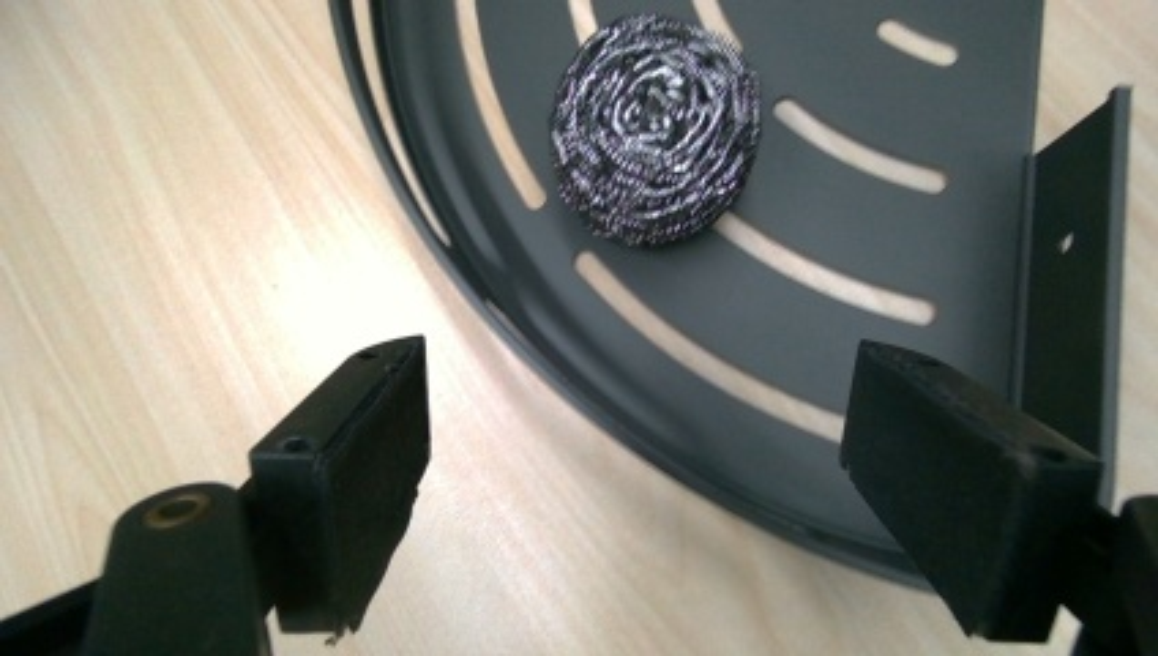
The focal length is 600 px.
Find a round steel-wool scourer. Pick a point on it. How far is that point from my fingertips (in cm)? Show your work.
Where the fingertips would meet: pixel (625, 362), depth ≈ 11.2 cm
Round steel-wool scourer: pixel (656, 97), depth ≈ 15.5 cm
Forward = object depth − fingertip depth = 15.5 − 11.2 = 4.3 cm
Right of the fingertips ≈ 1.2 cm
Down from the fingertips ≈ -6.7 cm
Straight-line distance = √(forward² + right² + down²) = √(4.3² + 1.2² + (-6.7)²) = 8.1 cm
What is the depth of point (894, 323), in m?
0.177
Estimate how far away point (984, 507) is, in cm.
6.8
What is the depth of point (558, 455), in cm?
18.9
